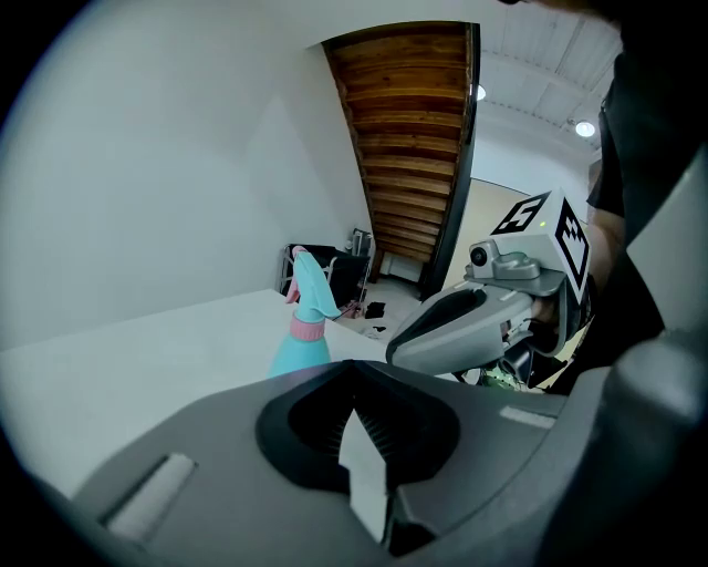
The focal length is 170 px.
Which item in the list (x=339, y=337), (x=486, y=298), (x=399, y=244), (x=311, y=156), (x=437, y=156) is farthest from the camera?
(x=399, y=244)

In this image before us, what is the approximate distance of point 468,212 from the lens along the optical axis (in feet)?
4.191

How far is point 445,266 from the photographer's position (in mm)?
1718

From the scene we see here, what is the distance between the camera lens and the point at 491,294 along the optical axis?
0.345 feet

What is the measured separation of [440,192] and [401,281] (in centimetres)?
266.3

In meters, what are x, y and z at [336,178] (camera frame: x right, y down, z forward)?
(-0.176, -1.084, 1.677)

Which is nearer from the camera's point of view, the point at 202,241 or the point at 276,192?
the point at 202,241

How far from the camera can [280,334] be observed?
1.106 feet

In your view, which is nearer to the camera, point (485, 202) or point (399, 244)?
point (485, 202)

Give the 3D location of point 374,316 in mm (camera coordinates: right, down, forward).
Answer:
(282, 506, 2150)

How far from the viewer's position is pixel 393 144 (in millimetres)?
1510

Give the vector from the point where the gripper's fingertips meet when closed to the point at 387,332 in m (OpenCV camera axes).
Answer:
(0.397, 0.589, 1.763)

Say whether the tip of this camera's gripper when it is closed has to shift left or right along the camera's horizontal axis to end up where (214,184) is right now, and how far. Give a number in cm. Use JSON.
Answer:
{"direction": "left", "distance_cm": 80.0}

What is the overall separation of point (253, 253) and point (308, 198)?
69.9 centimetres

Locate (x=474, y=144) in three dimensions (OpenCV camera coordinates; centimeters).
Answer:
(135.7, -149.4, 132.9)

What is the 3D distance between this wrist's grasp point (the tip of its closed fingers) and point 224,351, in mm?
285

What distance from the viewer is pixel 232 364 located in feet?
0.736

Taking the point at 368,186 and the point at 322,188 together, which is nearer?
the point at 322,188

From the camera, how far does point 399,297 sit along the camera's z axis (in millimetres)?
3209

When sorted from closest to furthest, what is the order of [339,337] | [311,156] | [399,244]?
[339,337] → [311,156] → [399,244]

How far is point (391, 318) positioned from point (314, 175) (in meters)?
1.963

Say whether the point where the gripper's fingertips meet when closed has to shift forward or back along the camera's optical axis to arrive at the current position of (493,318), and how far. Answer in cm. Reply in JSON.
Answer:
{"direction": "back", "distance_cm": 3.1}

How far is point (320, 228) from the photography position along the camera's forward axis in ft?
5.697

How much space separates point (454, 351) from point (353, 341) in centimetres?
31.5

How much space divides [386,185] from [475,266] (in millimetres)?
2323

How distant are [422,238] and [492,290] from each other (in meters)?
2.875

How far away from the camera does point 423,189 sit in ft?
6.108
